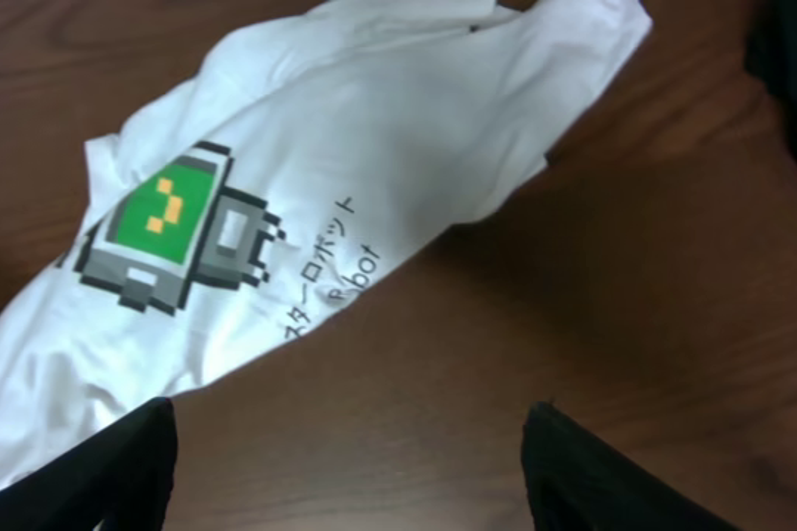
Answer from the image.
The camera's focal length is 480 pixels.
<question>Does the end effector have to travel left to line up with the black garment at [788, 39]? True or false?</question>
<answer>False</answer>
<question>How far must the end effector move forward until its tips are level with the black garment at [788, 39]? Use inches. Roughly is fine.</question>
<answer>Around 10 in</answer>
